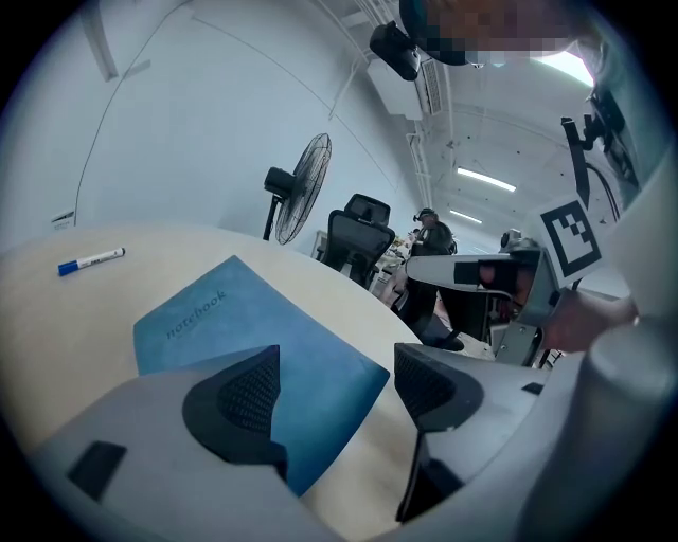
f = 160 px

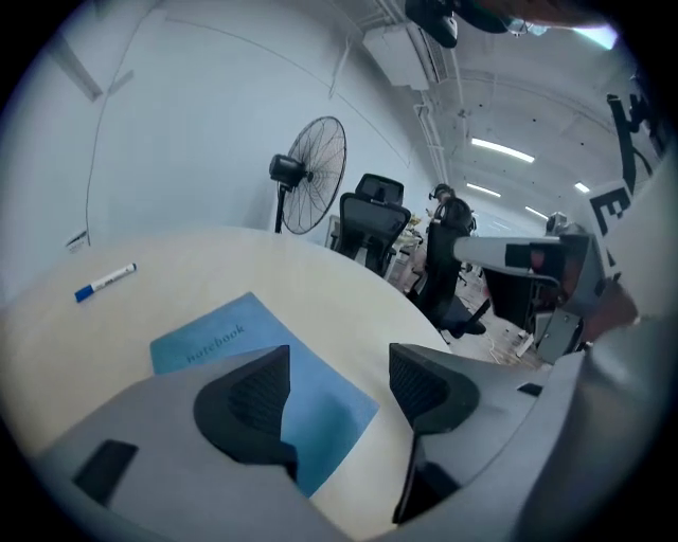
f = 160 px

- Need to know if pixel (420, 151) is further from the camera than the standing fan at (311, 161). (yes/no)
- Yes.
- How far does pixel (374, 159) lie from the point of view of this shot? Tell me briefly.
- Close to 2.34 metres.
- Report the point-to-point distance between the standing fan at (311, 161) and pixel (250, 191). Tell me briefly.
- Approximately 0.71 metres.
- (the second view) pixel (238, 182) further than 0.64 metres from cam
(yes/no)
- Yes.
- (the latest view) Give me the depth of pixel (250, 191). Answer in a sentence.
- I'd estimate 1.24 metres.
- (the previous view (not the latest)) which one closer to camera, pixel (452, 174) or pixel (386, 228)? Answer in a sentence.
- That's pixel (386, 228).
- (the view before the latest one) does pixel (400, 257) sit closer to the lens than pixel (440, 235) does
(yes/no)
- No.
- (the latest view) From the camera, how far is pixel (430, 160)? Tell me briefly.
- Depth: 4.43 metres.
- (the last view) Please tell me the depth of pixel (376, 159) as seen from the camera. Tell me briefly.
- Estimated at 2.38 metres.
